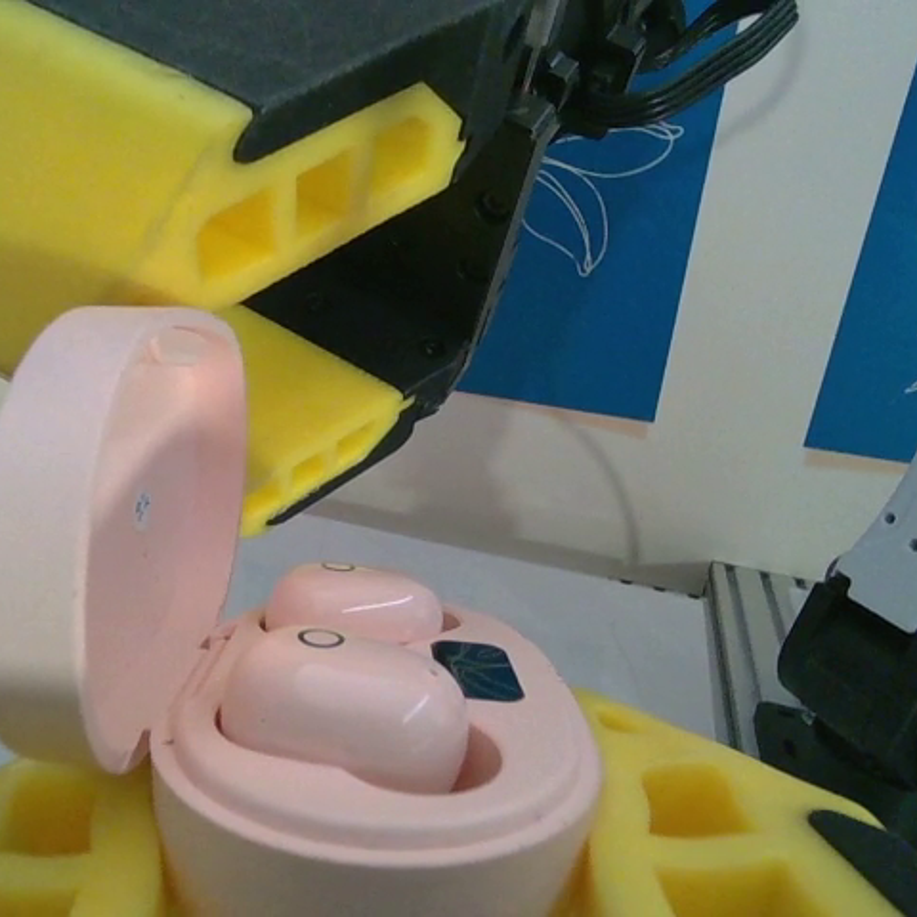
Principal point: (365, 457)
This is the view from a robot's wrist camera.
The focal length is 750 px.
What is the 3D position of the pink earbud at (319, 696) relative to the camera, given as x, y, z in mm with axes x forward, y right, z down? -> [59, -4, 19]
